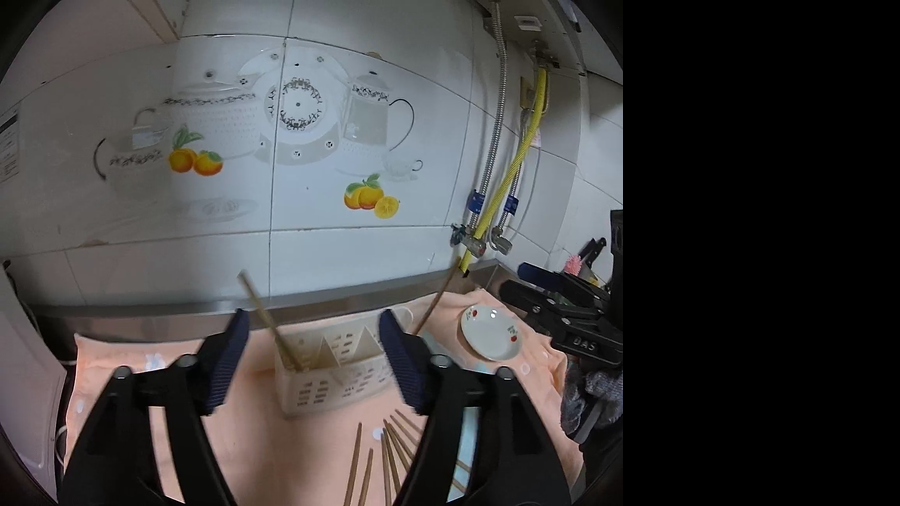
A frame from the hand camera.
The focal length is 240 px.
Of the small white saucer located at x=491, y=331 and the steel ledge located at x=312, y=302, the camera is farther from the small white saucer.
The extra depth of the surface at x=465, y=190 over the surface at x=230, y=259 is eight centimetres.
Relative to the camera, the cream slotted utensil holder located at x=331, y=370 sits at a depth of twenty-three centimetres.
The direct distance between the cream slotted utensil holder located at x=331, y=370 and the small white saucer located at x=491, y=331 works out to forty-eight centimetres.
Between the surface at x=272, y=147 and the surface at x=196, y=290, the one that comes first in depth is the surface at x=272, y=147.
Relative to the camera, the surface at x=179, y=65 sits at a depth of seventeen centimetres.
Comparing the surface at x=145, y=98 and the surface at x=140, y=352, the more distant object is the surface at x=140, y=352.
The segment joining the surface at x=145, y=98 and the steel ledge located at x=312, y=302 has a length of thirty-seven centimetres.
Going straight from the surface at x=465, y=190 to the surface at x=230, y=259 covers forty-four centimetres.
